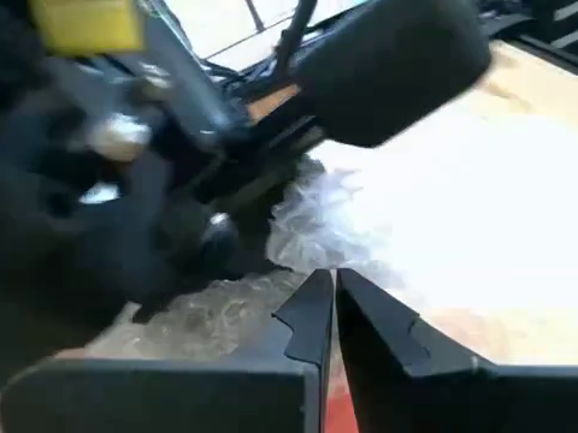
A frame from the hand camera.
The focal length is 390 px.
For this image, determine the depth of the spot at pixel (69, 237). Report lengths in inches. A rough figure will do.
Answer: 3 in
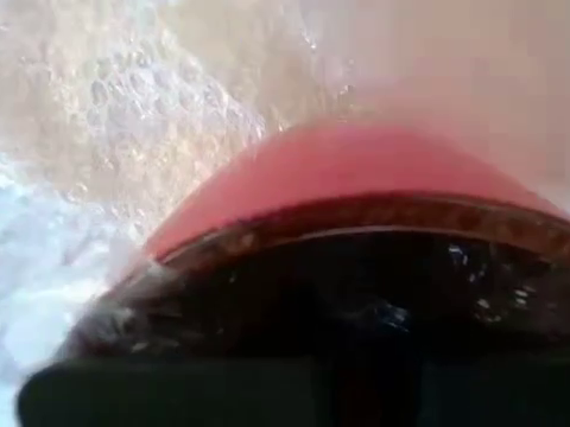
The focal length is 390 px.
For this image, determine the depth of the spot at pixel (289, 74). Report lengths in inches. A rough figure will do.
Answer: 5 in
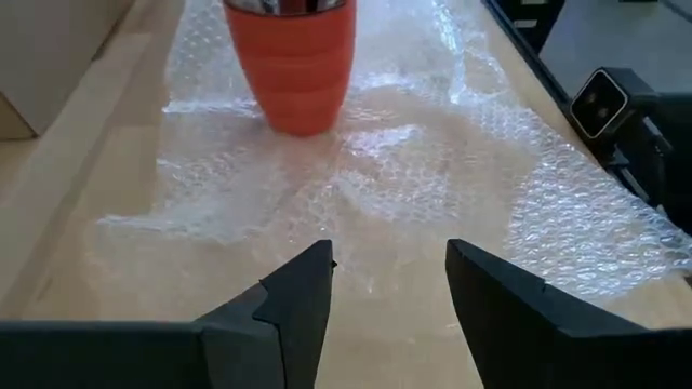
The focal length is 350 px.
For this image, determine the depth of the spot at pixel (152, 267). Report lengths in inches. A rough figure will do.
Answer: 9 in
